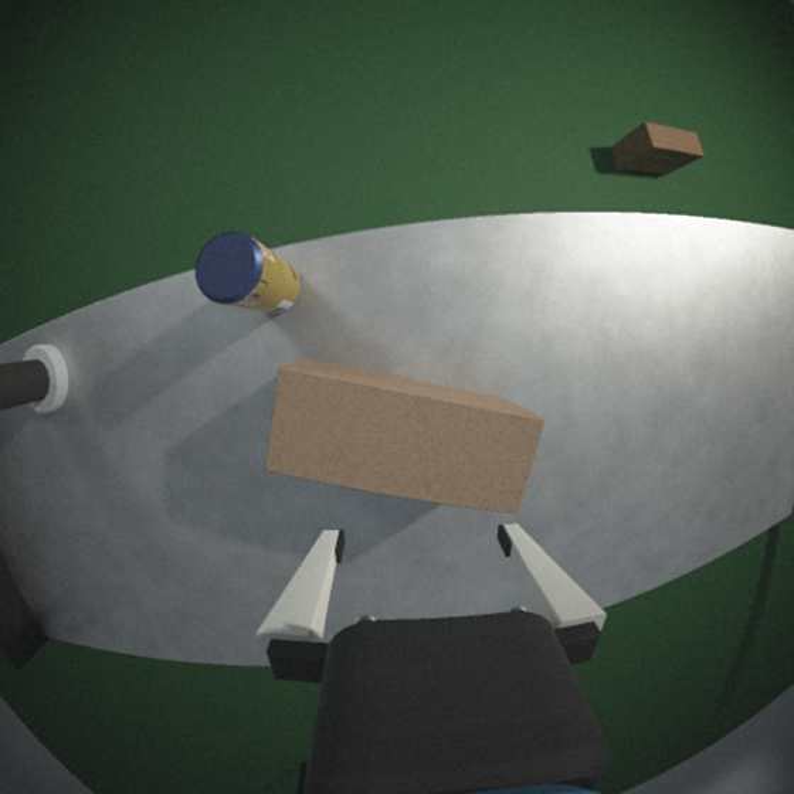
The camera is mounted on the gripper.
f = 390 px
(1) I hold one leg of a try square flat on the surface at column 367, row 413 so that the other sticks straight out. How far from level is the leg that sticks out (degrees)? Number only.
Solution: 90
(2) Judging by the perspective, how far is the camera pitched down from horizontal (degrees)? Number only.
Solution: 81
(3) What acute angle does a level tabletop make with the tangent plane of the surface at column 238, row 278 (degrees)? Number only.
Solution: 0
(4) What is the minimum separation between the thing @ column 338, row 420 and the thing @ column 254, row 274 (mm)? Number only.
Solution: 53
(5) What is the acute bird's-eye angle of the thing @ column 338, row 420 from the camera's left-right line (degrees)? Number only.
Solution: 12
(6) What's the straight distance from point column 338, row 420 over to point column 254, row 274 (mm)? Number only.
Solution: 122
